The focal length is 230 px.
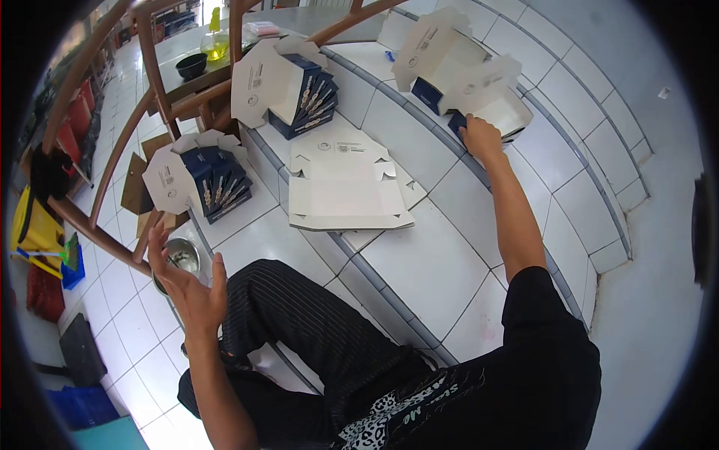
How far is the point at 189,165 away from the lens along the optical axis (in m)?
0.450

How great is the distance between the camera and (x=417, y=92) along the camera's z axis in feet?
1.756

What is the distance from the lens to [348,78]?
0.595 m

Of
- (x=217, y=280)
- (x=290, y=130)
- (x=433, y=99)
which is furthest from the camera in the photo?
(x=290, y=130)

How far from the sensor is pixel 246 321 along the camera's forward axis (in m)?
0.417

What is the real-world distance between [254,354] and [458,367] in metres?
0.687

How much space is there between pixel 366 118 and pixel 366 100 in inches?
2.40

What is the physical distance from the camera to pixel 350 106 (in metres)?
0.672

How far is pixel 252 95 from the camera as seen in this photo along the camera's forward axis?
0.493 m

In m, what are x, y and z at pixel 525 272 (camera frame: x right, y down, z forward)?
(0.262, 0.066, 0.288)

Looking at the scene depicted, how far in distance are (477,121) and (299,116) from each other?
449 millimetres

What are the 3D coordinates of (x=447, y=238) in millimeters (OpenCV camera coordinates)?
(251, 25, 623)

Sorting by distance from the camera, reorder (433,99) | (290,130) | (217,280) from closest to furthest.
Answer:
(217,280) < (433,99) < (290,130)

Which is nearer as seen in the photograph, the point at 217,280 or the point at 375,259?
the point at 217,280

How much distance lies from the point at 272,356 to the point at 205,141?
74.0 cm

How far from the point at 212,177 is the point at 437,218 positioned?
0.627m

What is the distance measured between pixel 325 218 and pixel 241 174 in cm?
30.5

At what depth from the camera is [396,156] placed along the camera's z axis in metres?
0.661

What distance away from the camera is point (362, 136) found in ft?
2.192

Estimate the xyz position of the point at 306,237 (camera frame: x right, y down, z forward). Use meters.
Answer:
(-0.164, 0.022, 0.707)

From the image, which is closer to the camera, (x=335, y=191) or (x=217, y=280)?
(x=217, y=280)

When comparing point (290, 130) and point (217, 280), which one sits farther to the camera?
point (290, 130)

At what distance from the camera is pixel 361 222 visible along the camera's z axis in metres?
0.521
